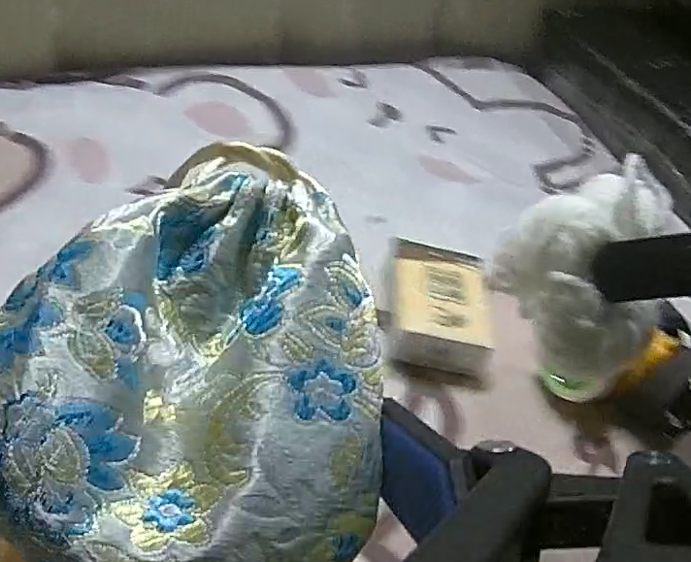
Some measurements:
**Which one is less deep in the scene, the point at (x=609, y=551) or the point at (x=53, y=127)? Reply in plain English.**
Looks like the point at (x=609, y=551).

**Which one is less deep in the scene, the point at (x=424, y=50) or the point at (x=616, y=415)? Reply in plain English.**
Looks like the point at (x=616, y=415).

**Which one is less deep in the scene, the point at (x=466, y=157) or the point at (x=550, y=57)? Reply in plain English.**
Looks like the point at (x=466, y=157).

